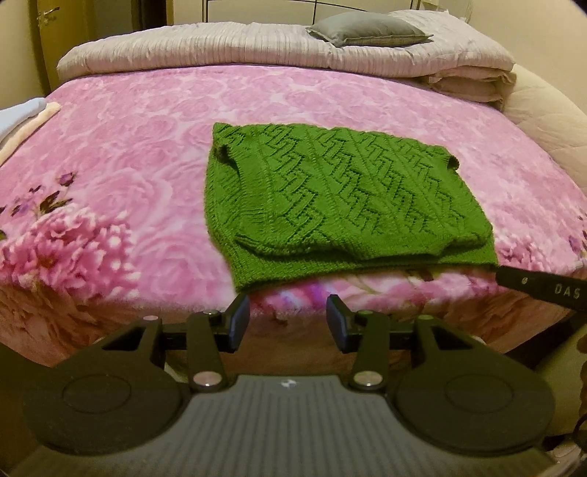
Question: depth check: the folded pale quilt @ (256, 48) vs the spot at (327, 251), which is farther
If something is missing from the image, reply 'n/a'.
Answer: The folded pale quilt @ (256, 48).

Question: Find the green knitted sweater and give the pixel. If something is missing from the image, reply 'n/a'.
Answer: (341, 198)

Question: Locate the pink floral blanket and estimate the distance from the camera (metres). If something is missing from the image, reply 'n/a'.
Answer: (128, 154), 0.397 m

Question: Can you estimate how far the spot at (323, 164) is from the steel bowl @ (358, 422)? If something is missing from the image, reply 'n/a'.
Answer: n/a

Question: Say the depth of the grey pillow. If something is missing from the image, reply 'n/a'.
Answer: ~0.770 m.

